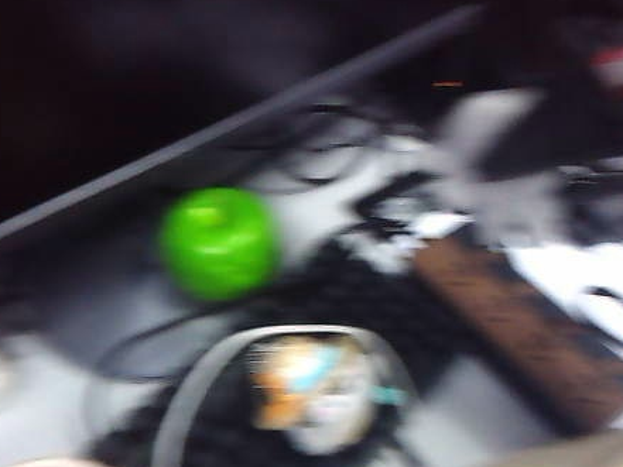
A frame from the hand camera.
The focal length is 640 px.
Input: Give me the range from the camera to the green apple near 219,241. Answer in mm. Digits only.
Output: 433
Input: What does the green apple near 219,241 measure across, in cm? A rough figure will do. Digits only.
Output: 8
